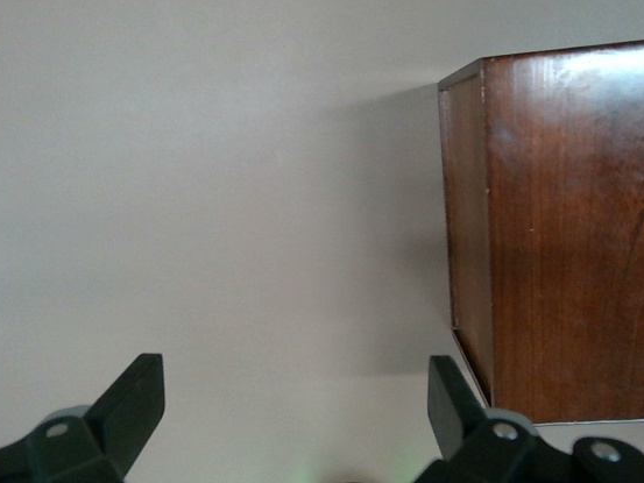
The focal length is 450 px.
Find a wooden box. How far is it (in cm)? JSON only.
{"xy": [577, 226], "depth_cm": 39.1}
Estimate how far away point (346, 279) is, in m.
0.64
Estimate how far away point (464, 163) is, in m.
0.47
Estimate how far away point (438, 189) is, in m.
0.60
